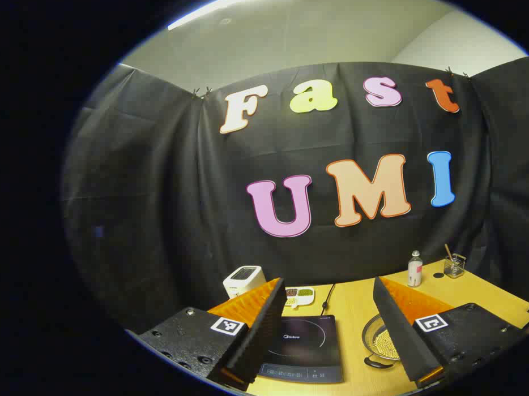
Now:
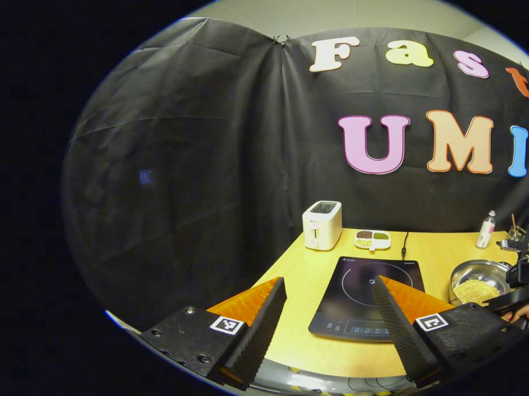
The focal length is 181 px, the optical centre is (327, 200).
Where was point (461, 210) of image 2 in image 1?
[385, 252]
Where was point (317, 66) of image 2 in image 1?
[226, 127]
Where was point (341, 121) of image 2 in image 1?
[249, 188]
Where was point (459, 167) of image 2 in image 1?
[371, 215]
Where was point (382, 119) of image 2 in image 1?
[285, 182]
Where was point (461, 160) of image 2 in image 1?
[372, 208]
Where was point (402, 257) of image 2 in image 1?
[322, 312]
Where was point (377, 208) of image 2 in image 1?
[296, 267]
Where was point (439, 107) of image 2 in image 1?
[341, 155]
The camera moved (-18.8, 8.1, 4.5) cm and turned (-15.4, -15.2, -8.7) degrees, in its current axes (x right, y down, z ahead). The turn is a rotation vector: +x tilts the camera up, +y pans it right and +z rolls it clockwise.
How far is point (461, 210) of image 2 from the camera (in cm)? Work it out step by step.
Match in image 1: (385, 252)
Lens distortion: too large to triangulate
Depth ≈ 67.7 cm
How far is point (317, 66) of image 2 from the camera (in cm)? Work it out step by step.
Match in image 1: (226, 127)
Lens distortion: too large to triangulate
Depth ≈ 69.3 cm
